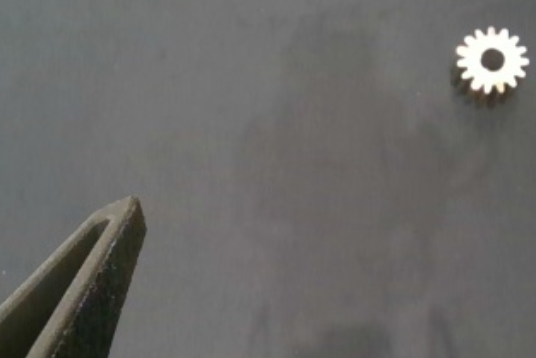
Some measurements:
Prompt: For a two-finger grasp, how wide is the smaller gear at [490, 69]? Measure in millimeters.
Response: The smaller gear at [490, 69]: about 42 millimeters.

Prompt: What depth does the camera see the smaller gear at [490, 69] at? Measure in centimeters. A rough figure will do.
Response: Maybe 34 centimeters.

